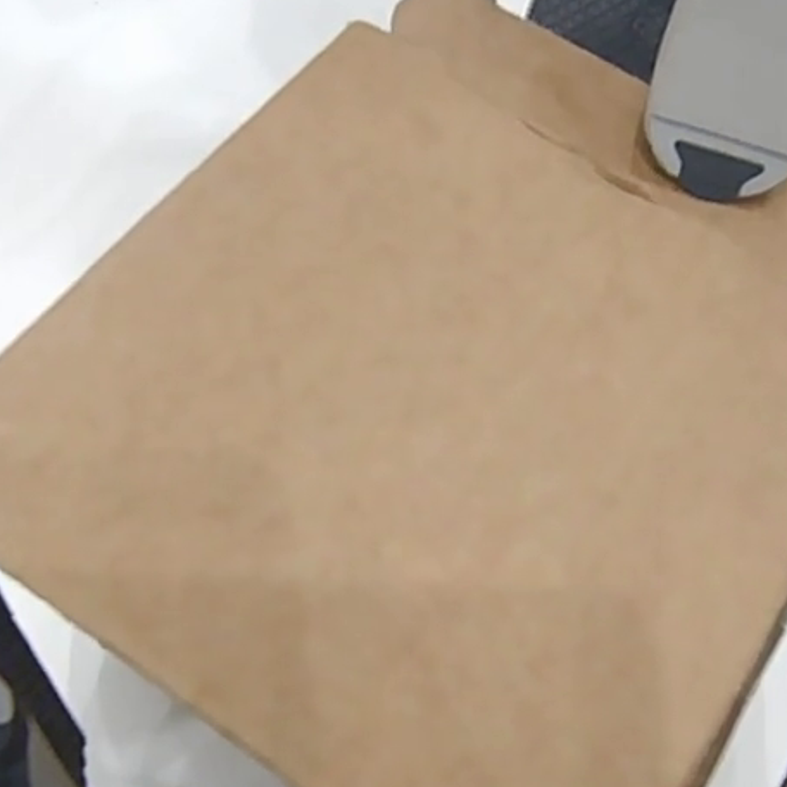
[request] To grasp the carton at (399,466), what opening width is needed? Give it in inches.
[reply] approximately 3.4 in
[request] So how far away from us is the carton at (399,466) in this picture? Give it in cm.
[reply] approximately 8.8 cm
